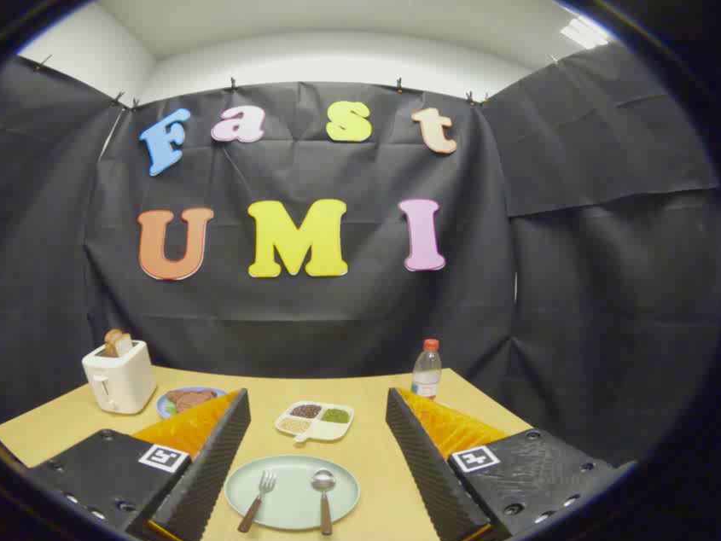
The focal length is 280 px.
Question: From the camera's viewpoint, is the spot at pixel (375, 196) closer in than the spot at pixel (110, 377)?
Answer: nope

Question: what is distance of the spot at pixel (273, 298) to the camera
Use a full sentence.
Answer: In camera coordinates, the spot at pixel (273, 298) has a depth of 91.9 cm.

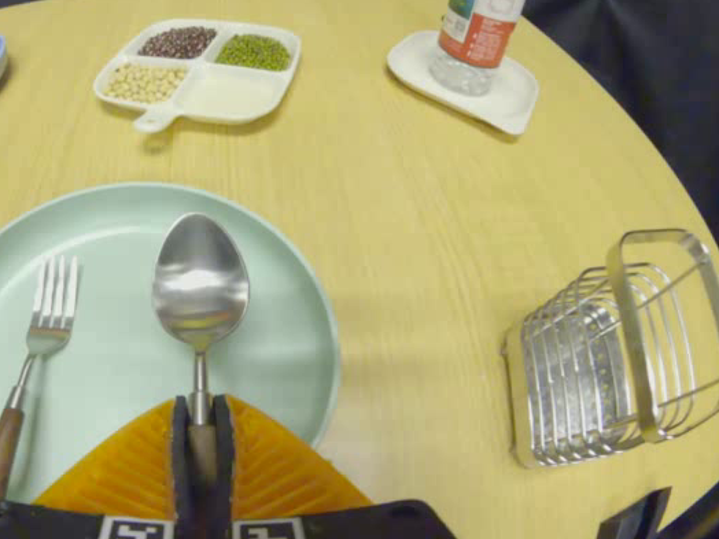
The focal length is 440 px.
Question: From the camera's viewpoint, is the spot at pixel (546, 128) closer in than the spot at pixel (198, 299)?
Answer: nope

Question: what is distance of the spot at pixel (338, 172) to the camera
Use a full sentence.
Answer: In camera coordinates, the spot at pixel (338, 172) has a depth of 29.8 cm.

